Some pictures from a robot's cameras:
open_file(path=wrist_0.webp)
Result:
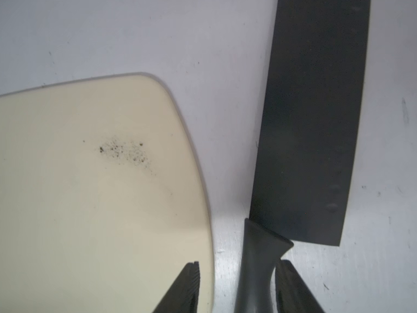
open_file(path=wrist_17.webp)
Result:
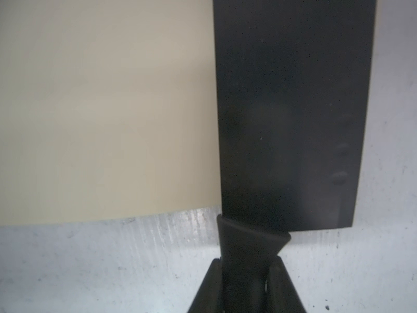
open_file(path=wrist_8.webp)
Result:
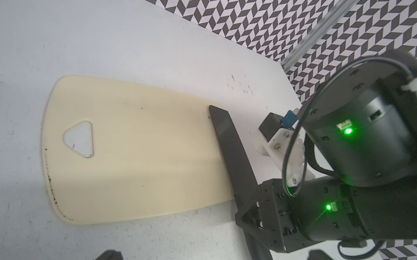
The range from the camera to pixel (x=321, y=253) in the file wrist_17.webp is eleven centimetres.
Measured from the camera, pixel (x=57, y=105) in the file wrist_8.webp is twenty-three centimetres away.
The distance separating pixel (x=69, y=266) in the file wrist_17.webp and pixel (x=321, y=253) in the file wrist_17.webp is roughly seventeen centimetres.
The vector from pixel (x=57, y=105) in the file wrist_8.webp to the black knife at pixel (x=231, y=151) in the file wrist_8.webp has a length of twenty-seven centimetres.
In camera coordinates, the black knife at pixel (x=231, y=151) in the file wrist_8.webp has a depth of thirty-six centimetres.
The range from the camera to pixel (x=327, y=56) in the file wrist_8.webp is seventy-six centimetres.
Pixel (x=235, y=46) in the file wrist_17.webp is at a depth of seven centimetres.
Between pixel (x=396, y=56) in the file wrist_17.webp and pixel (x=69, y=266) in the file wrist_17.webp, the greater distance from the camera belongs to pixel (x=69, y=266) in the file wrist_17.webp.
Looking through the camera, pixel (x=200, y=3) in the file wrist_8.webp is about fifty-six centimetres away.
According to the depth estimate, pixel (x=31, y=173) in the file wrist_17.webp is eleven centimetres from the camera.
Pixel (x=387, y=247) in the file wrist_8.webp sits fifty-nine centimetres from the camera.
